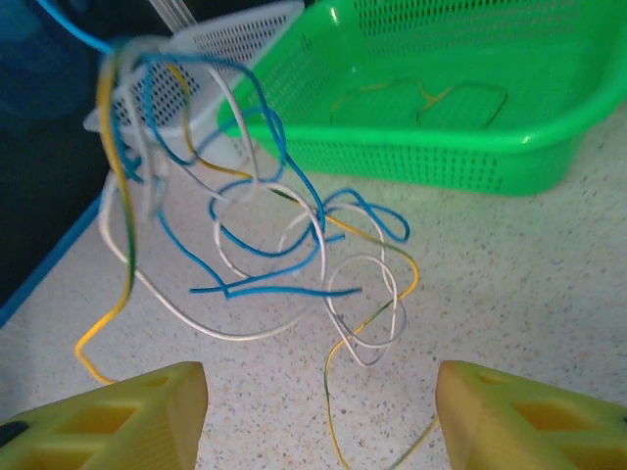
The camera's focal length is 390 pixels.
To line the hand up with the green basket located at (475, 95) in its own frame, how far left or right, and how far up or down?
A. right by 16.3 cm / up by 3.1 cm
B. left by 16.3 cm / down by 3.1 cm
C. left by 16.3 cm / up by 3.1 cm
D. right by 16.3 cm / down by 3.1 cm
A
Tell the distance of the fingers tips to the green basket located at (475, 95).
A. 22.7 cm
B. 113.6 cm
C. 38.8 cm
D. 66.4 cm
C
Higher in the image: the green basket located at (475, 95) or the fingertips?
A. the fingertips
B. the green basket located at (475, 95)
B
